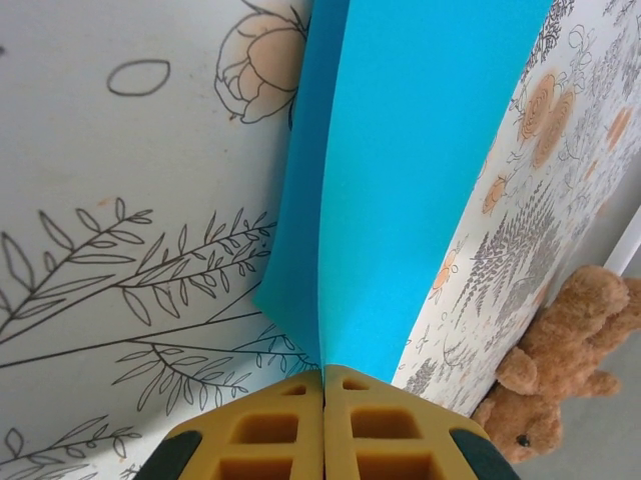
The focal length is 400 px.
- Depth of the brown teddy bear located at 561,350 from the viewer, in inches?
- Its depth is about 19.8 inches.
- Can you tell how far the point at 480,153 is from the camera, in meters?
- The point at 480,153 sits about 0.135 meters away.
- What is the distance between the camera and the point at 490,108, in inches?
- Maybe 4.9 inches.
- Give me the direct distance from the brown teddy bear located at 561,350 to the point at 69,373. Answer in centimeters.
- roughly 58.0 centimeters
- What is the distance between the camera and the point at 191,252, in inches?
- The depth is 2.7 inches.
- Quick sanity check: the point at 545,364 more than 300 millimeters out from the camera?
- yes
